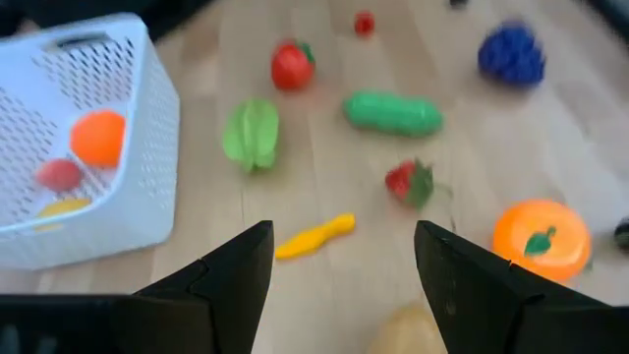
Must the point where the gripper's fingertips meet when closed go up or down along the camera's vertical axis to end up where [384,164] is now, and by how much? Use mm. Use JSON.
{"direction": "up", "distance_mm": 32}

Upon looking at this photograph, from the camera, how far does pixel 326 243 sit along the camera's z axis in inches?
9.65

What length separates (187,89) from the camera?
35.1 cm

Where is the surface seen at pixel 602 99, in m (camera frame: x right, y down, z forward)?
(0.263, -0.074, 0.290)

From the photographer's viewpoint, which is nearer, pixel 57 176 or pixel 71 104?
pixel 57 176

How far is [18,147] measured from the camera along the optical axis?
0.283m

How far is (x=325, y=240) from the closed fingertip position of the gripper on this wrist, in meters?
0.136

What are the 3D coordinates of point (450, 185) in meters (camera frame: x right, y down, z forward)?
(0.109, 0.004, 0.260)

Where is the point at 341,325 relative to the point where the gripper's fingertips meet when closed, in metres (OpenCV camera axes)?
(0.006, 0.080, 0.105)

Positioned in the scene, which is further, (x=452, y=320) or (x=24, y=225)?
(x=24, y=225)

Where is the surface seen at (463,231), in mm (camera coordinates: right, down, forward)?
(110, 39, 240)

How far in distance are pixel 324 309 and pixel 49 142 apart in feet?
1.034

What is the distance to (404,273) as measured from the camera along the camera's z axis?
22.8 cm

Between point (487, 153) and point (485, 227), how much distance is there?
0.070m

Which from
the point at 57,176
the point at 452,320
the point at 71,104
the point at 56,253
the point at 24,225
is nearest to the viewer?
the point at 452,320

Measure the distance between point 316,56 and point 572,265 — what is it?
29.6 cm

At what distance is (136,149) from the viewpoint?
218 millimetres

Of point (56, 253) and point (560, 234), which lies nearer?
point (560, 234)

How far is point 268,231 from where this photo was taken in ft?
0.309

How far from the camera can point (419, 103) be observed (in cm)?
27.2

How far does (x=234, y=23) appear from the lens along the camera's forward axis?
40.5cm

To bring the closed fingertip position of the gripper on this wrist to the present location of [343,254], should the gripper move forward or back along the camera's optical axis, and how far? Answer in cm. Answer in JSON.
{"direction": "forward", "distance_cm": 13.0}

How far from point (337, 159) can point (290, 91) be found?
10.0 cm

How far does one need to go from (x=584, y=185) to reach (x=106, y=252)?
38.0 centimetres

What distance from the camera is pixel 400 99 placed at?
0.906 feet

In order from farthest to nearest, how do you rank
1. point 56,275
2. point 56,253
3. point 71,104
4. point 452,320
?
point 71,104 > point 56,275 > point 56,253 > point 452,320

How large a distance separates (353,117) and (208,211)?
0.152 m
